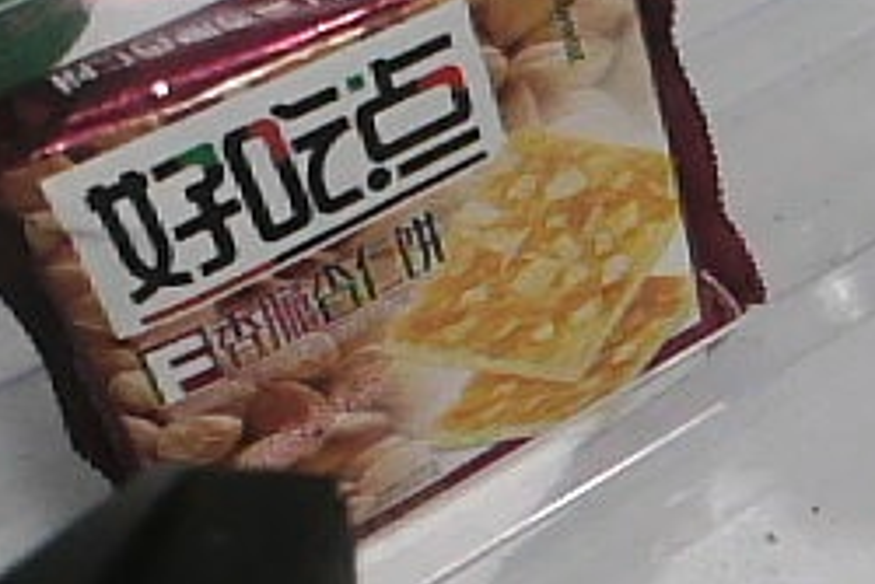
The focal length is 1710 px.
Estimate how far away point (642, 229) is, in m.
0.362
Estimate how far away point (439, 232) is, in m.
0.330
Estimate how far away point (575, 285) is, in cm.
35.8
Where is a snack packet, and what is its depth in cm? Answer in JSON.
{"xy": [365, 222], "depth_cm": 32.0}
